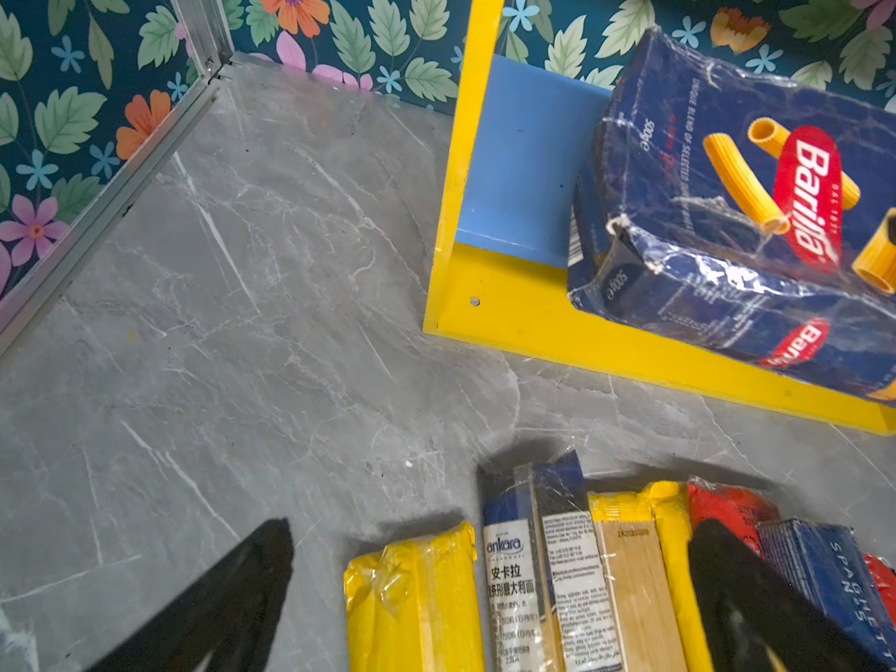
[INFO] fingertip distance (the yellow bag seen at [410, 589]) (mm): 214
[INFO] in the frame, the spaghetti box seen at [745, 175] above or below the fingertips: above
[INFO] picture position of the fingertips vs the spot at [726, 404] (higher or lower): lower
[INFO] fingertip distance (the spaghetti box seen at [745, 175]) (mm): 204
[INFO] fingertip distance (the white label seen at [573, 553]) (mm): 225
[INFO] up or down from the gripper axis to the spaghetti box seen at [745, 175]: up
